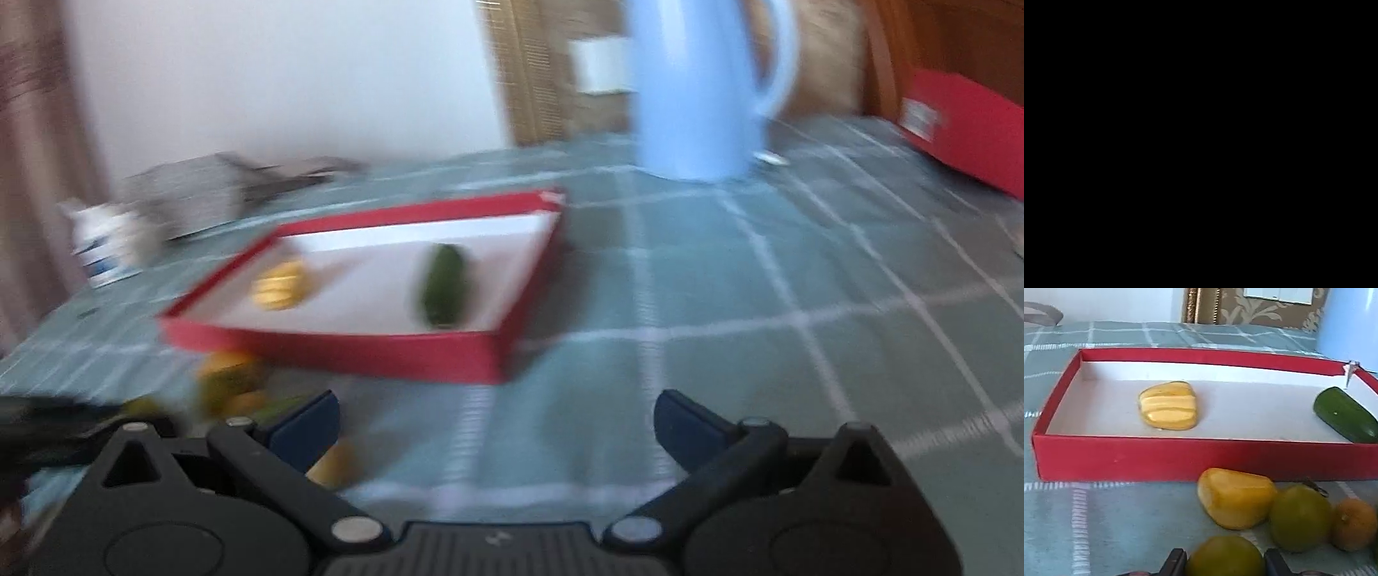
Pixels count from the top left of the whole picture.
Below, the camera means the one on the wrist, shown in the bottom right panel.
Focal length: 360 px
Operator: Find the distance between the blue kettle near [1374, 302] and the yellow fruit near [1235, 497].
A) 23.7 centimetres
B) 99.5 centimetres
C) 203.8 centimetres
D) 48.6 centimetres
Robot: D
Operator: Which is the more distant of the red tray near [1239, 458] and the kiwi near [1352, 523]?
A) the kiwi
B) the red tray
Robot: B
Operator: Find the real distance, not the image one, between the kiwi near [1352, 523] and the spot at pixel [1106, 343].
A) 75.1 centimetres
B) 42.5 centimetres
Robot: B
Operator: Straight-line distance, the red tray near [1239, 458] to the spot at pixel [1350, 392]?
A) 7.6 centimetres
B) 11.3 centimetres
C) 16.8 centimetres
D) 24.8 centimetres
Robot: D
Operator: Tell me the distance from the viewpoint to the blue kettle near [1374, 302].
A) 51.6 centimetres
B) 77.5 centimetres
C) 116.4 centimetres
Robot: A
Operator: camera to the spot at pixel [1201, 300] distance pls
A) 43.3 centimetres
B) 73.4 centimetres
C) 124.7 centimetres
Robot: B
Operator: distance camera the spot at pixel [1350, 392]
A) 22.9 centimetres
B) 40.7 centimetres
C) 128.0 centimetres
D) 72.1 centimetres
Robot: B
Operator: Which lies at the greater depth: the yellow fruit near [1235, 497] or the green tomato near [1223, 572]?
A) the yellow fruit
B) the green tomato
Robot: A
